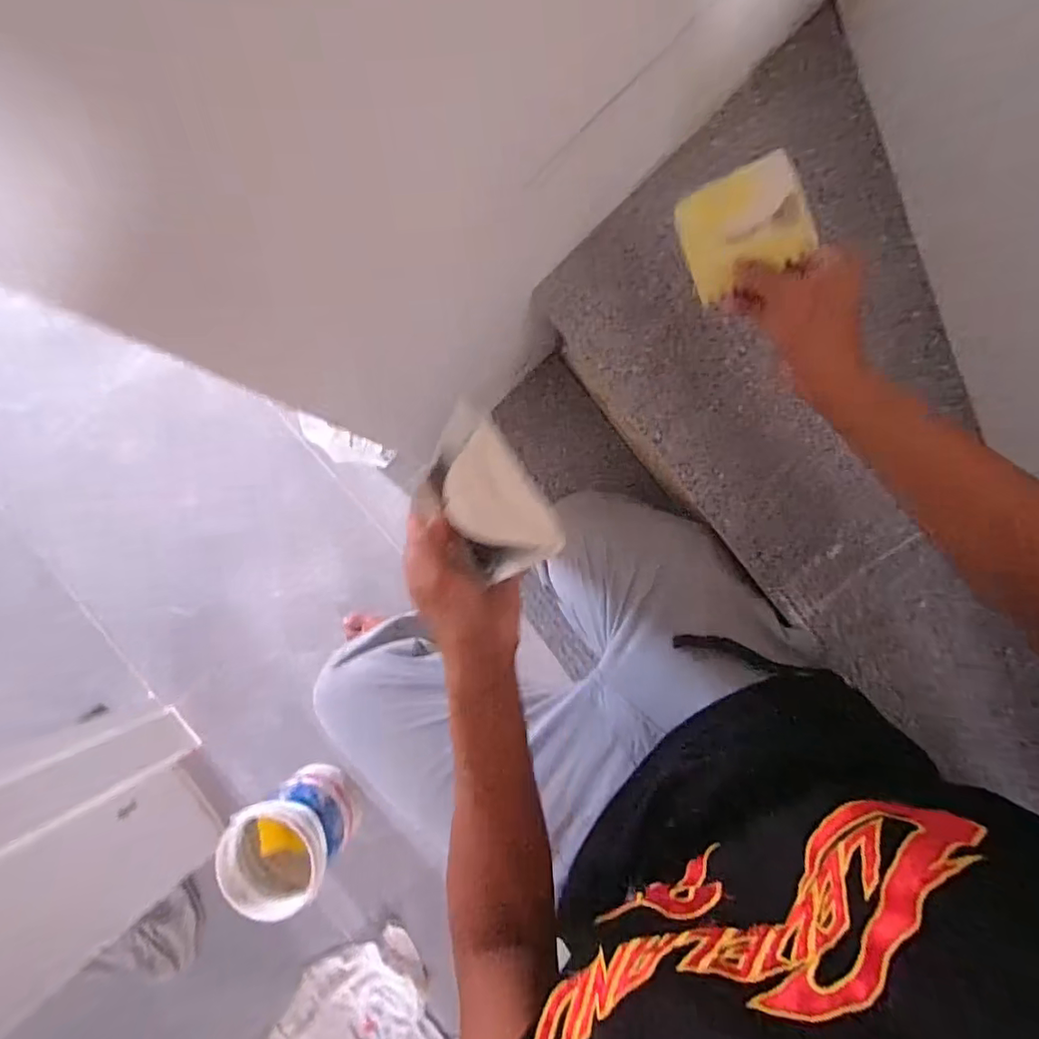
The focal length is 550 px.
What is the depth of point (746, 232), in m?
0.407
